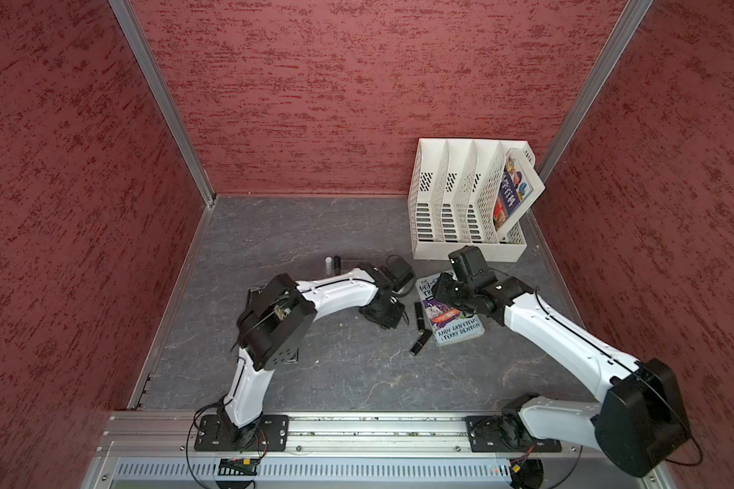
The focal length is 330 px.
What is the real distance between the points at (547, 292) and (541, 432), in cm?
49.8
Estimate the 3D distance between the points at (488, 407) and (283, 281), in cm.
60.9
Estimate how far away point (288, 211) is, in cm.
119.4
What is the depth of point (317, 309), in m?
0.522
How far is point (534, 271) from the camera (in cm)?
104.8
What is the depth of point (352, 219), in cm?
117.0
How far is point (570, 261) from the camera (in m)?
1.044
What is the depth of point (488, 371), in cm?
85.4
